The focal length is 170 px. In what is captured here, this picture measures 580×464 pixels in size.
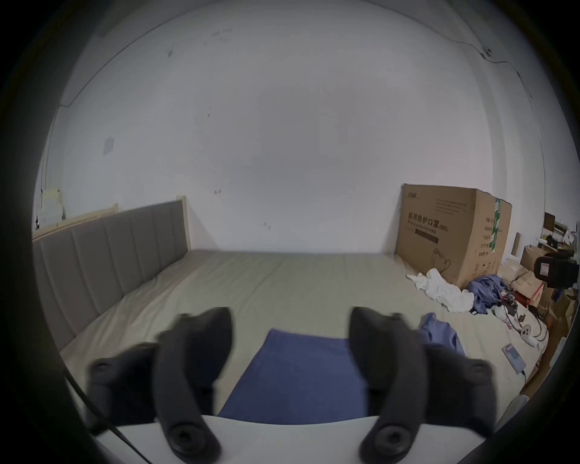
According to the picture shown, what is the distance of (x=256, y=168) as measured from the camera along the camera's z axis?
100.4cm

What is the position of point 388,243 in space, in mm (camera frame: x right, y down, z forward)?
(708, 82, 1106)

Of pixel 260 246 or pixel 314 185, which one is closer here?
pixel 314 185

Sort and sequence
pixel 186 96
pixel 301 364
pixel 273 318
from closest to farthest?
pixel 301 364 < pixel 273 318 < pixel 186 96

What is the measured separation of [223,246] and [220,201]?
0.316 metres

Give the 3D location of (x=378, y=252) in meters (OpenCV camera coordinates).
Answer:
(0.631, 0.139, 1.115)

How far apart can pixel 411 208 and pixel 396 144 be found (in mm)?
450

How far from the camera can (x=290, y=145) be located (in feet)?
3.157

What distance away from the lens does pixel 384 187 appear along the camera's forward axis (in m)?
1.007

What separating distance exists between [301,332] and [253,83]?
138.2cm

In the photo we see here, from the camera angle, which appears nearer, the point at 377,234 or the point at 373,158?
the point at 373,158

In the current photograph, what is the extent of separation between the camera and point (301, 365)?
0.340 m

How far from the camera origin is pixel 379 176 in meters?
0.990

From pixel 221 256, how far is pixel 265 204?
427 millimetres

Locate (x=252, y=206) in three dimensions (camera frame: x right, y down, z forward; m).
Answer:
(-0.240, -0.165, 1.065)

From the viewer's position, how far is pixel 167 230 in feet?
2.768

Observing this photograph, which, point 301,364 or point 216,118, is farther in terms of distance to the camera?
point 216,118

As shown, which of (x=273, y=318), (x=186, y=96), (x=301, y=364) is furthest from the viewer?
(x=186, y=96)

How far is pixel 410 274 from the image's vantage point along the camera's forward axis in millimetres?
772

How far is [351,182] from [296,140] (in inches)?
17.09

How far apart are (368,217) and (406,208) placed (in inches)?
11.12

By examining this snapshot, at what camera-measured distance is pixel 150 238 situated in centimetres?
69.6

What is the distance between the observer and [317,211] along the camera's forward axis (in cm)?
106.1
